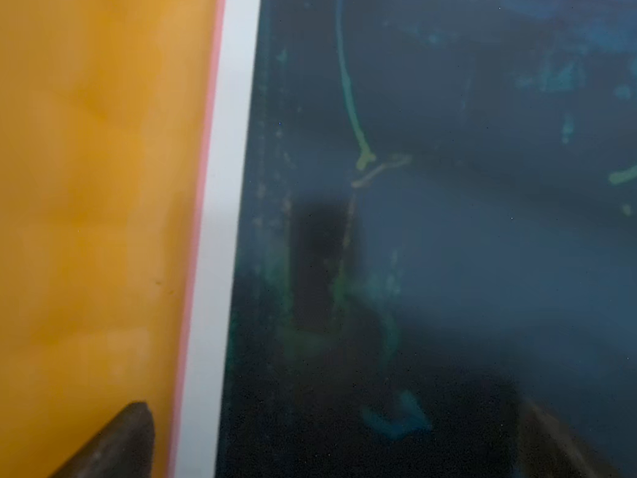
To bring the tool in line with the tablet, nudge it right.
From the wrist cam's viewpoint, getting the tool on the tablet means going up.
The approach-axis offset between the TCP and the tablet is 0.031 meters.
